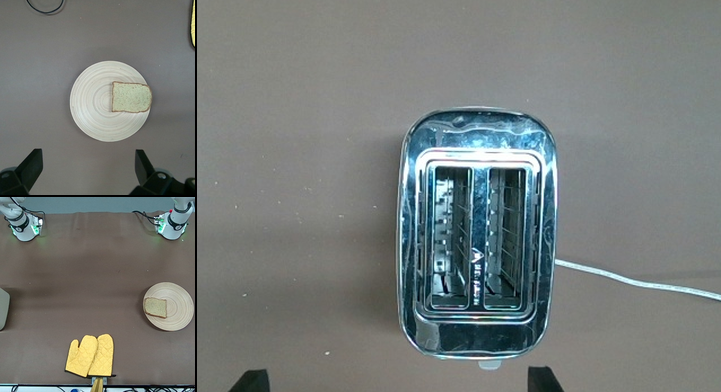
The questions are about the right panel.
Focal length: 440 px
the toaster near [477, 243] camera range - 42.6 cm
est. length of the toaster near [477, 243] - 24.5 cm
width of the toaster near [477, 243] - 15.5 cm
